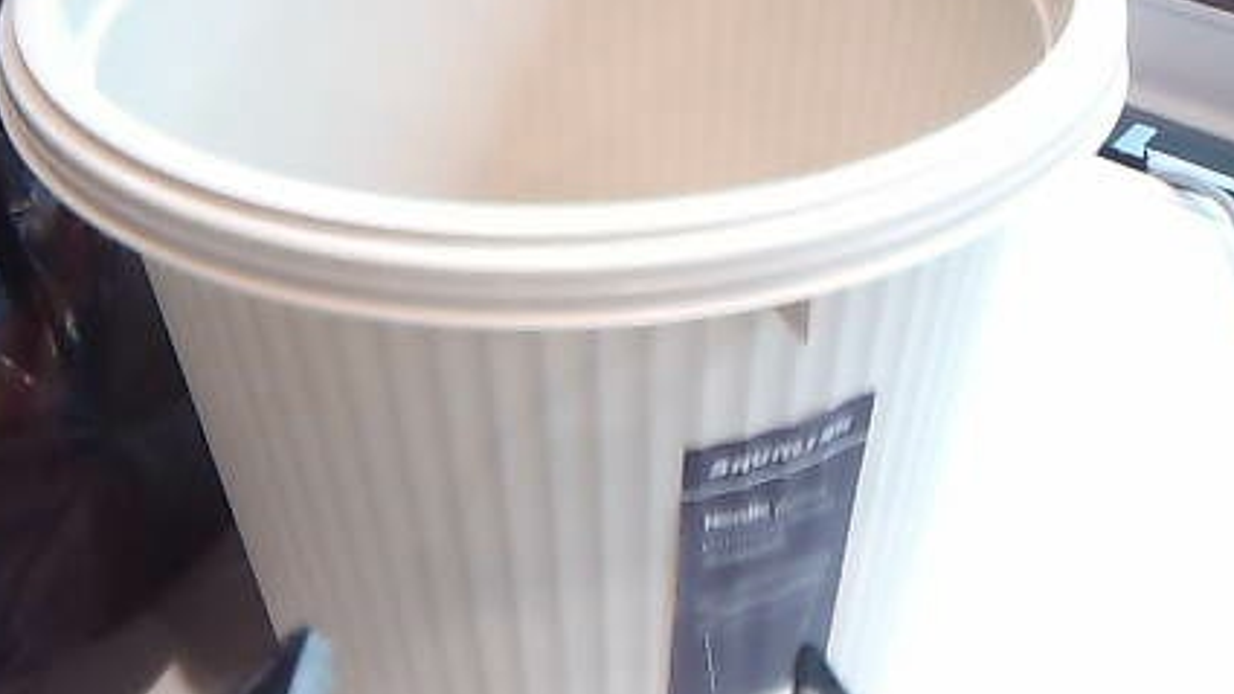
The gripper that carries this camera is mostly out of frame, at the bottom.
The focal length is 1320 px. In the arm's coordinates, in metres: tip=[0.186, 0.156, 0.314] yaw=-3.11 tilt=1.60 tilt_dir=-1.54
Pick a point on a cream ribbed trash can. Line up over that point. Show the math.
Cream ribbed trash can: pixel (573, 419)
Where the gripper would land: below the picture
Offset right in the picture ≈ -0.014 m
Offset up in the picture ≈ 0.120 m
Picture right, in the arm's axes = (cos(yaw), sin(yaw)) = (cos(-3.11), sin(-3.11)) = (-1.000, -0.032)
Picture up, in the arm's axes = (-sin(yaw), cos(yaw)) = (0.032, -1.000)
Move = offset right × picture right + offset up × picture up = -0.014 × (-1.000, -0.032) + 0.120 × (0.032, -1.000) = (0.018, -0.120) m
New position = tip + move = (0.186, 0.156) + (0.018, -0.120) = (0.204, 0.036) m
Length of the move = √(0.018² + (-0.120)²) = 0.121 m
Lined up to begin with (within 0.02 m)? 0.121 ≥ 0.02, so no
